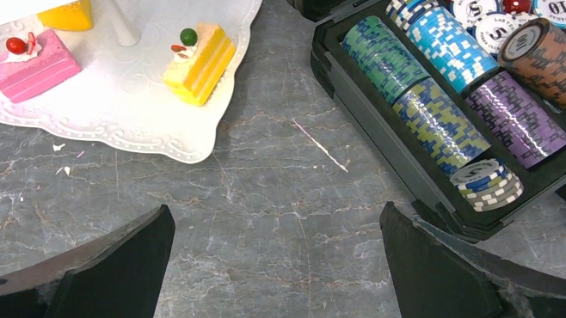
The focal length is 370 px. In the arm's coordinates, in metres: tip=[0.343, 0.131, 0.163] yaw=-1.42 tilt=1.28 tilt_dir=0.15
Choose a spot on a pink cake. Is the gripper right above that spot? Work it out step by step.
Pink cake: pixel (22, 78)
Going straight down, the gripper lands at: (278, 267)
Offset right in the image ≈ -0.221 m
Offset up in the image ≈ 0.154 m
Image right, in the arm's axes = (cos(yaw), sin(yaw)) = (cos(-1.42), sin(-1.42)) = (0.150, -0.989)
Image up, in the arm's axes = (-sin(yaw), cos(yaw)) = (0.989, 0.150)
Move = offset right * image right + offset up * image up = -0.221 * (0.150, -0.989) + 0.154 * (0.989, 0.150) = (0.119, 0.242) m
New position = tip + move = (0.343, 0.131) + (0.119, 0.242) = (0.462, 0.373) m
Length of the move = sqrt(0.119^2 + 0.242^2) = 0.270 m
Lined up (within 0.02 m)? 0.270 >= 0.02, so no
